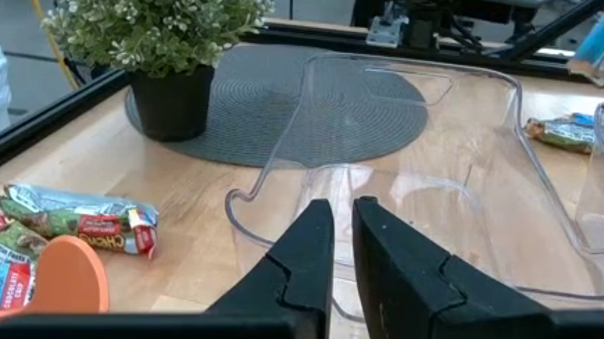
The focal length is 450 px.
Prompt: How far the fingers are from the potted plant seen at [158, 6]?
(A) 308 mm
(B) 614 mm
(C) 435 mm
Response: A

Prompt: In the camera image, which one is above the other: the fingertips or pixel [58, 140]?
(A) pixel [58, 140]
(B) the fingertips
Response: A

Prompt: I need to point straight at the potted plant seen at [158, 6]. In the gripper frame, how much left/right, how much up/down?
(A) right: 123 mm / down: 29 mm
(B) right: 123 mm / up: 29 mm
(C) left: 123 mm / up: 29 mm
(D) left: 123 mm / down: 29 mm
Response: C

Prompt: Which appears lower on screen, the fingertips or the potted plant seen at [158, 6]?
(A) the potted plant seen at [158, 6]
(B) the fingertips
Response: B

